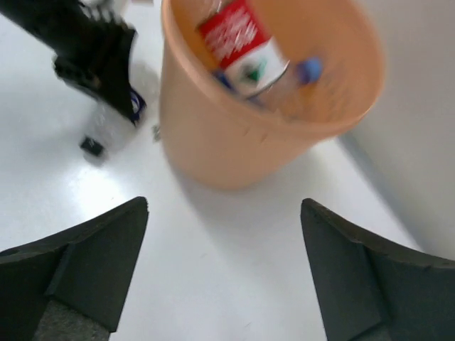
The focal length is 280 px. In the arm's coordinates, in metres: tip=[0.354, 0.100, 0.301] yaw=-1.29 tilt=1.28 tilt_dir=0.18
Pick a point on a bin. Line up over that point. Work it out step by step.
Bin: pixel (223, 142)
Where the gripper would land: (163, 253)
Error right in the picture ≈ 0.032 m
Error up in the picture ≈ 0.098 m
Picture right, in the arm's axes = (cos(yaw), sin(yaw)) = (cos(-1.29), sin(-1.29)) = (0.277, -0.961)
Picture up, in the arm's axes = (-sin(yaw), cos(yaw)) = (0.961, 0.277)
Move = error right · picture right + error up · picture up = 0.032 · (0.277, -0.961) + 0.098 · (0.961, 0.277) = (0.103, -0.004) m
New position = tip + move = (0.354, 0.100) + (0.103, -0.004) = (0.457, 0.096) m
Distance to move = √(0.103² + (-0.004)²) = 0.103 m
Lined up to begin with (within 0.02 m)? 0.103 ≥ 0.02, so no
